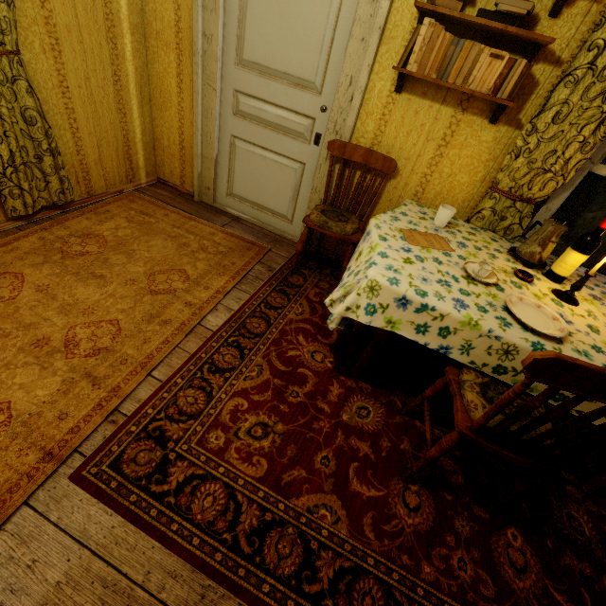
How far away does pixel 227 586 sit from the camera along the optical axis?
3.89 feet

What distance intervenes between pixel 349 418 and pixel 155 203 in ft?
9.34

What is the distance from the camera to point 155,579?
116 centimetres

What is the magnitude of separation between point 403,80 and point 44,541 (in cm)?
310

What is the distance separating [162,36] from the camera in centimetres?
265

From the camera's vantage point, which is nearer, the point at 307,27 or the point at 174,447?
the point at 174,447

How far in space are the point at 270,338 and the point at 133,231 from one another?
166 centimetres

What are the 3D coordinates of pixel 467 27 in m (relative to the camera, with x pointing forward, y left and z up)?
(1.89, -1.03, 1.72)

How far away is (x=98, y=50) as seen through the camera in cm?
243

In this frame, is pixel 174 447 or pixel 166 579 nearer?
pixel 166 579

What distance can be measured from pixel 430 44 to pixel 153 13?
235 cm

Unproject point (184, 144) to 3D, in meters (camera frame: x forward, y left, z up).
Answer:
(3.15, 1.23, 1.65)

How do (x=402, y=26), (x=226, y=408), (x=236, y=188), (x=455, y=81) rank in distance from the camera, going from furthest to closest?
1. (x=236, y=188)
2. (x=402, y=26)
3. (x=455, y=81)
4. (x=226, y=408)

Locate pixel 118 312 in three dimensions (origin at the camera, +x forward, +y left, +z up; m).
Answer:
(2.02, 1.23, -0.07)

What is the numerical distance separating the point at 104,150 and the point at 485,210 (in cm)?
334

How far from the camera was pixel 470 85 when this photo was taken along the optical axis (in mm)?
1855

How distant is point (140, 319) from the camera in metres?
2.02

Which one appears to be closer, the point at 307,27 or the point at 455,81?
the point at 455,81

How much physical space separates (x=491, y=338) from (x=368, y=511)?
1.03 m

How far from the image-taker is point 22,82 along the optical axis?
2.01 meters

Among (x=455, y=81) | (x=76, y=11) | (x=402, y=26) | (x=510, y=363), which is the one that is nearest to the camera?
(x=510, y=363)

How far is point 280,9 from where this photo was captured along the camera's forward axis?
2.26 m

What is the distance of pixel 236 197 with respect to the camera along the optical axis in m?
3.32
